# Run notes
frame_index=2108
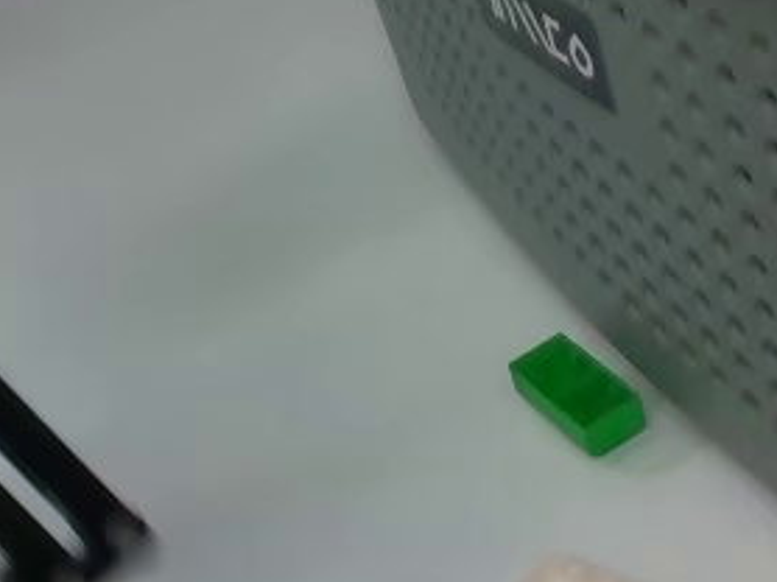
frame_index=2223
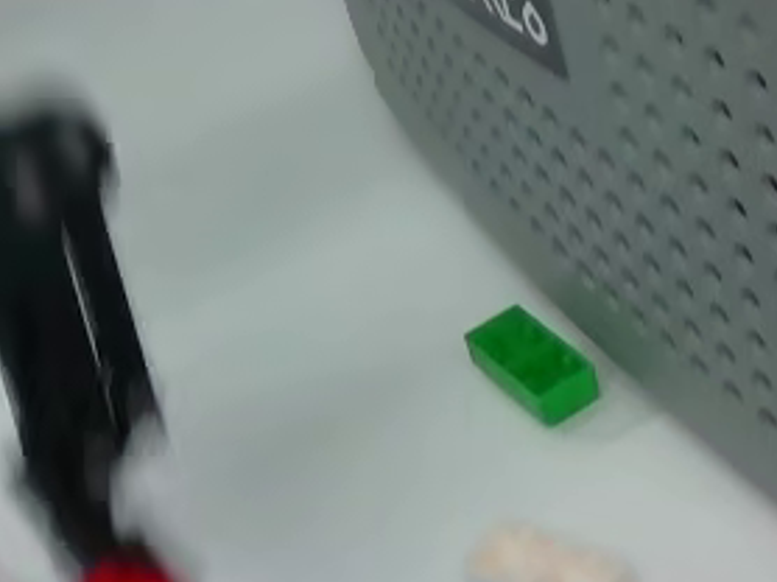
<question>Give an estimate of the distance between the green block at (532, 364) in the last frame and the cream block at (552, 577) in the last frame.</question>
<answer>The vector from the green block at (532, 364) in the last frame to the cream block at (552, 577) in the last frame has a length of 5.7 cm.</answer>
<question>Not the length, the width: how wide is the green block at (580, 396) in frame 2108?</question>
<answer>Side to side, the width of the green block at (580, 396) in frame 2108 is about 1.8 cm.</answer>
